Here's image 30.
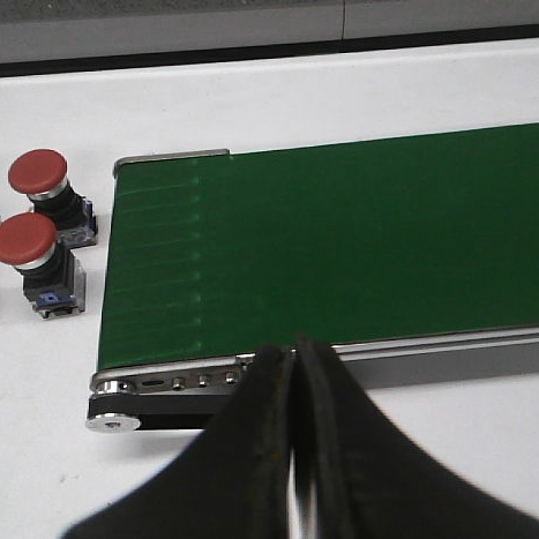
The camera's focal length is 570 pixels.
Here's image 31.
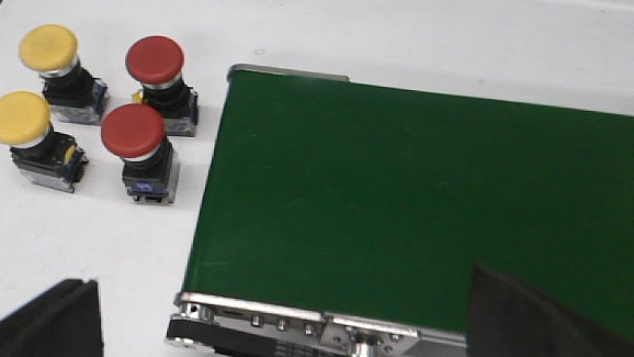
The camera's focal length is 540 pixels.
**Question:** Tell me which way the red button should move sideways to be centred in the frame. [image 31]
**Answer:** right

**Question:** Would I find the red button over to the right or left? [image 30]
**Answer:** left

